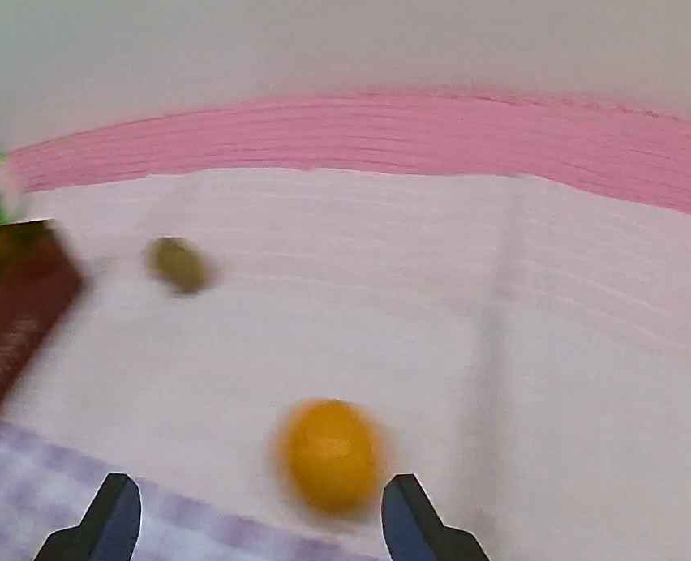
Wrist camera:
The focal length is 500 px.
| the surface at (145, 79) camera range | 50.7 centimeters |
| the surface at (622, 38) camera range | 34.2 centimeters |
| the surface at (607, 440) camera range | 16.4 centimeters |
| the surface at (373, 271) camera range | 25.6 centimeters |
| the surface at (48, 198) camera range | 43.1 centimeters |
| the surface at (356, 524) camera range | 15.6 centimeters |
